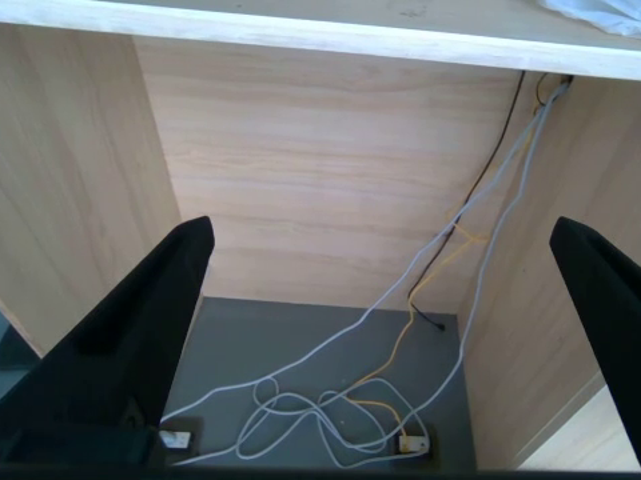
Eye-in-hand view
Measured in 3D, the distance from the spot at pixel (x=147, y=147) to the spot at pixel (x=265, y=188) is 244 mm.
Relative to the camera, the spot at pixel (x=338, y=439) sits at a depth of 1025 mm.
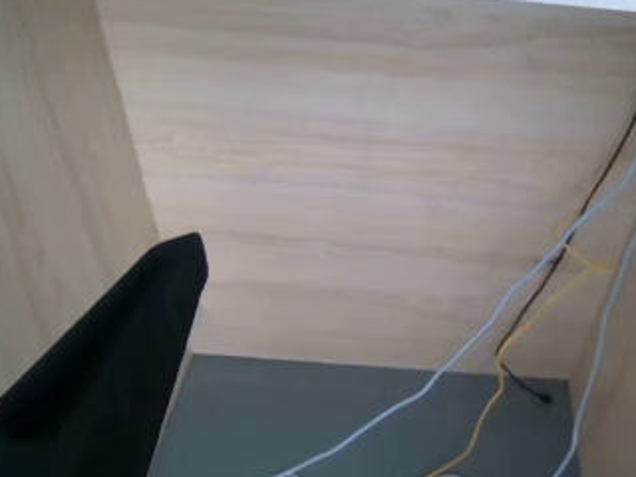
Measured in 3D, the distance from the spot at pixel (x=472, y=255) to the spot at pixel (x=623, y=84) is 344 mm.
Relative to the camera, the spot at pixel (x=623, y=84) sits at a depth of 803 mm.
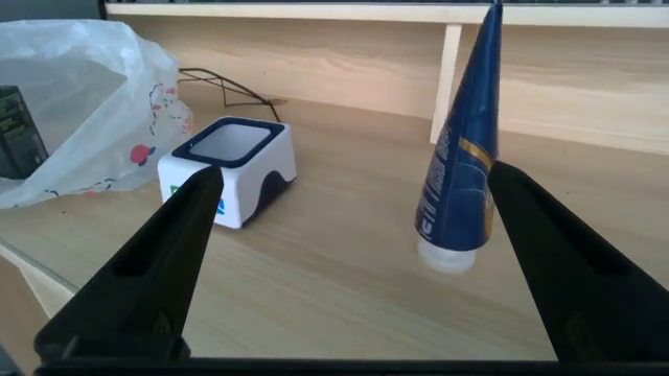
Measured in 3D, the distance from the spot at pixel (x=467, y=177) to the spot at pixel (x=134, y=25) is 923 mm.
Relative to the camera, the spot at pixel (x=598, y=90) sits at a depth of 430 mm.
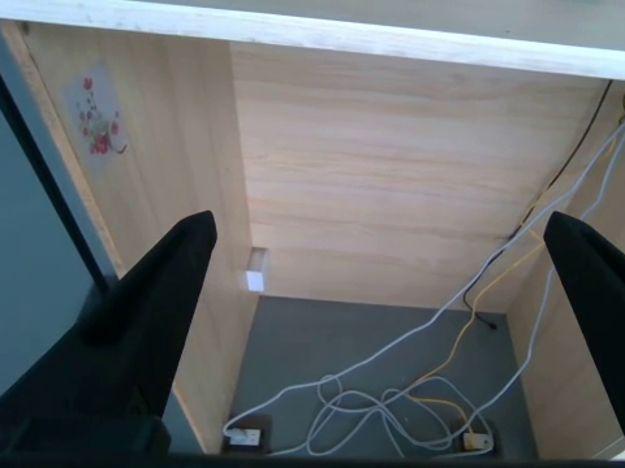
Measured in 3D, the distance from the spot at pixel (x=462, y=398) to the spot at pixel (x=440, y=124) is 675 mm.
Relative to the camera, the spot at pixel (x=314, y=142) sits at a depth of 883 mm.
